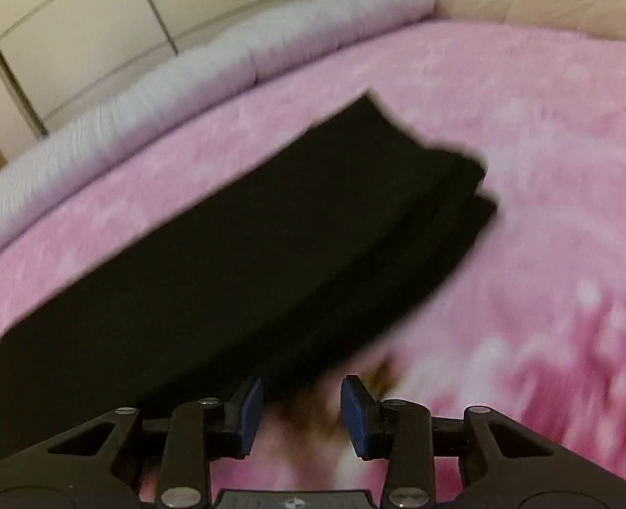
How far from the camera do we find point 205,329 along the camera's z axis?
0.21m

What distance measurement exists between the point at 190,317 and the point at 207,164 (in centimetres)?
38.1

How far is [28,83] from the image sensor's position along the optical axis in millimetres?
1467

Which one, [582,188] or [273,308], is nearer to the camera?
[273,308]

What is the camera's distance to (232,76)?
2.714 feet

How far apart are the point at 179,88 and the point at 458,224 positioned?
79.0cm

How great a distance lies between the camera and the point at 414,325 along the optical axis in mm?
196

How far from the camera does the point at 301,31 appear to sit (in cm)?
83.8

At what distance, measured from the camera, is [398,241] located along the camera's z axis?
0.22 m

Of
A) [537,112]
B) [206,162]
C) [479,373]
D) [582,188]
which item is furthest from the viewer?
[206,162]

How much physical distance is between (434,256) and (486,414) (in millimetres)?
140

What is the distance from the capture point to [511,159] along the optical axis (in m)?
0.30

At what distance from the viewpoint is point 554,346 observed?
0.16 meters

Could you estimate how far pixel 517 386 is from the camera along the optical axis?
0.15 meters

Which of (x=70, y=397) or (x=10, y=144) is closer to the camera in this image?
(x=70, y=397)

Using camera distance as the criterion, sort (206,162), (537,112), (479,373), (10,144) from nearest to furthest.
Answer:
(479,373)
(537,112)
(206,162)
(10,144)

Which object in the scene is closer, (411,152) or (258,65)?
(411,152)

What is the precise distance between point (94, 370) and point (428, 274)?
0.751 feet

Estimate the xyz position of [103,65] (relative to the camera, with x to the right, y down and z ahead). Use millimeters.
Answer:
(-1051, -1014, 1606)

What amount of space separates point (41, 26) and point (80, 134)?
4.378ft

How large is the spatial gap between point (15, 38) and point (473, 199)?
226.0 centimetres

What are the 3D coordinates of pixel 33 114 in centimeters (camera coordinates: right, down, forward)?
(-145.8, -80.1, 155.5)

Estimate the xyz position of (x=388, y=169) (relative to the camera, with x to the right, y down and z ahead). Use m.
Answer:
(0.050, -0.057, 0.250)
